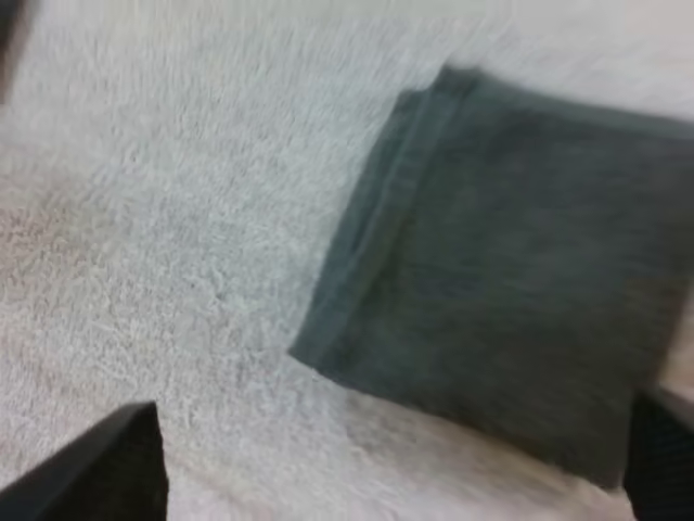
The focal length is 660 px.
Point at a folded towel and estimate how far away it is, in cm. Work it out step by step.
Pixel: (509, 315)
Opposite edges: (452, 420), (575, 103)
Size in pixels = √((575 - 452)² + (420 - 103)²) = 340 px
Physical size ≈ 14.5 cm
Distance from the camera = focal length × physical size / size in pixels = 660 × 14.5 / 340 = 28.1 cm
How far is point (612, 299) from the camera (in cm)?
27.2
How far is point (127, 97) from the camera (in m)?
0.34
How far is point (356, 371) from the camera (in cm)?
29.4
